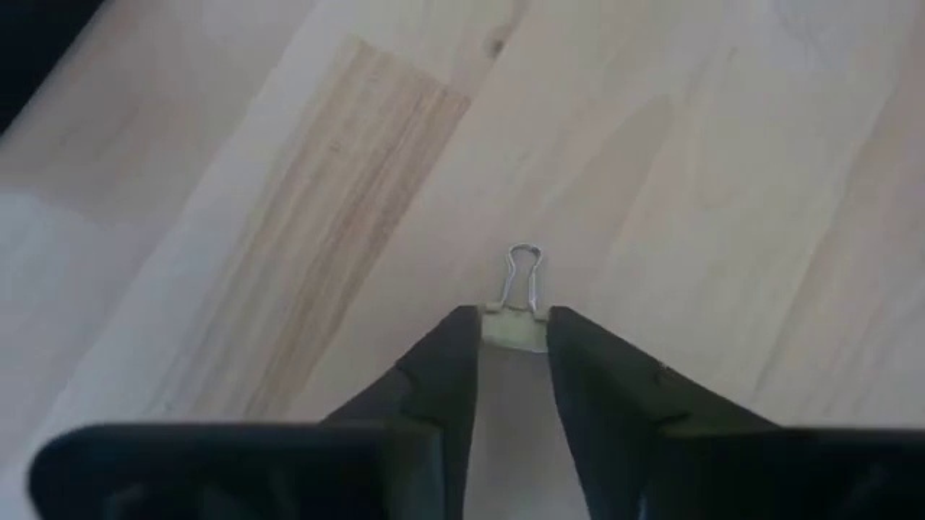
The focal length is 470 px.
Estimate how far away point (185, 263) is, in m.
0.096
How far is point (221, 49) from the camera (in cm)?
10.4
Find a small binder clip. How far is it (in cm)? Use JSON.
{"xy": [509, 331], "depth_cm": 9.7}
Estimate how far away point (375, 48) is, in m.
0.107
